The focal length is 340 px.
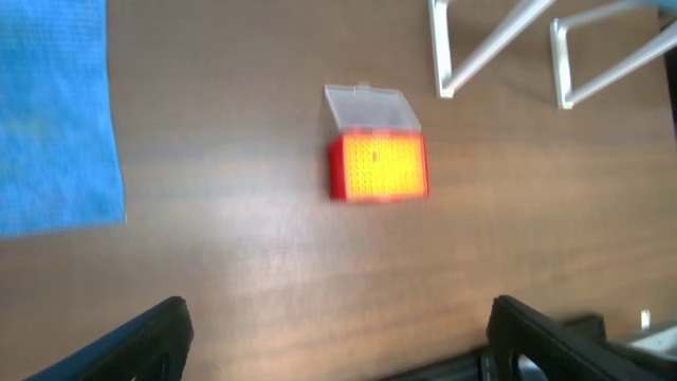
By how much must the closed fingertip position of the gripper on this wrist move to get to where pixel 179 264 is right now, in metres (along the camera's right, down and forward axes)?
(-0.181, 0.050, 0.311)

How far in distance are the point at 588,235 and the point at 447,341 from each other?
401mm

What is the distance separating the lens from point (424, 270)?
0.54m

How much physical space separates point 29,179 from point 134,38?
197 mm

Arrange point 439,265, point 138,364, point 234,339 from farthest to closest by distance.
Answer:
point 439,265 > point 234,339 > point 138,364

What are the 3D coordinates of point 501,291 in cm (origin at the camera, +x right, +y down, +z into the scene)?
(29.8, 17.4, 59.4)

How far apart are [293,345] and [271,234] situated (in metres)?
0.15

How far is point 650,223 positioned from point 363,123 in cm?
74.9

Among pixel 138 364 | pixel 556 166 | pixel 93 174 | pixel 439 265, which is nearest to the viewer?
pixel 138 364

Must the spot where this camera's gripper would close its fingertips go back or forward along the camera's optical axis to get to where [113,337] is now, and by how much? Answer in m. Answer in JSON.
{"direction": "back", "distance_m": 0.021}

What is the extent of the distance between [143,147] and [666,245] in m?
1.09

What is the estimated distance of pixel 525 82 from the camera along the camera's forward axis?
0.66m

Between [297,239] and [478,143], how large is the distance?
36.7cm

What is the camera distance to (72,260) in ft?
1.21

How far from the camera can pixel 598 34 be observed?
2.512 feet

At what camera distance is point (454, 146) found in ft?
1.91

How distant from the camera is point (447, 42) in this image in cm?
58.6

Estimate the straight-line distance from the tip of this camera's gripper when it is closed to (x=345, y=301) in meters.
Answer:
0.41

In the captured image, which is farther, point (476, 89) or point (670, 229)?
point (670, 229)

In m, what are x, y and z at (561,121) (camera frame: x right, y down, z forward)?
(0.468, -0.143, 0.692)

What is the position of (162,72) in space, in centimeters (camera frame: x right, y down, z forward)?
(-20.7, -14.6, 41.9)

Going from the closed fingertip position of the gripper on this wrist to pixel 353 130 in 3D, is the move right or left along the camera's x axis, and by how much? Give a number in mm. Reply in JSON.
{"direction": "right", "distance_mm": 34}

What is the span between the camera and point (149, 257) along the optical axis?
396 mm

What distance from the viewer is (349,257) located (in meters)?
0.49

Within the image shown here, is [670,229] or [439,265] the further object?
[670,229]

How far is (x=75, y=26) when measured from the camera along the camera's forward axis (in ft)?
1.26

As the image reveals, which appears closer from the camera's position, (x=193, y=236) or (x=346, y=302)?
(x=193, y=236)
